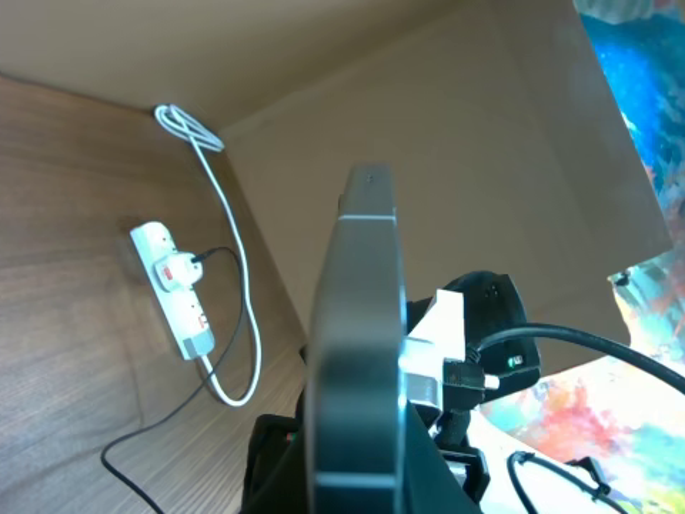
The surface at (424, 122) lies at roughly 947 mm from the camera.
The surface at (164, 174) lies at roughly 796 mm from the camera.
The surface at (574, 471) lies at roughly 379 mm from the camera.
The surface at (660, 439) lies at roughly 2209 mm from the camera.
The surface at (397, 60) lies at roughly 949 mm from the camera.
